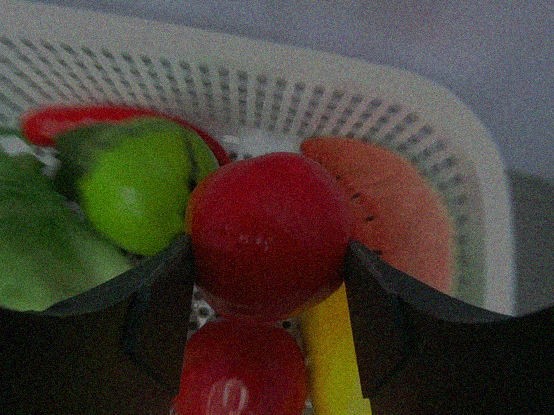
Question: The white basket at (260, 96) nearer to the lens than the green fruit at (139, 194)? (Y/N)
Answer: N

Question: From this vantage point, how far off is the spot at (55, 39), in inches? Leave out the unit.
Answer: 7.6

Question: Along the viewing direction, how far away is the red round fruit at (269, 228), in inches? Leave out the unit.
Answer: 4.7

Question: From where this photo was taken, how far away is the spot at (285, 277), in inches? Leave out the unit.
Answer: 4.8

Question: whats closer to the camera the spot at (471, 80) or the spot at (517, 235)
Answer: spot at (471, 80)

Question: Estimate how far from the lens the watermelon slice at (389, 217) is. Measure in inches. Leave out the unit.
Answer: 7.9

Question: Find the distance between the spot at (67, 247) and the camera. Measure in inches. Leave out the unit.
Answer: 7.1

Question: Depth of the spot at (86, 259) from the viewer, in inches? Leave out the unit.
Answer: 7.3

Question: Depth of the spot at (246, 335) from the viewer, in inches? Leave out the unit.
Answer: 7.4

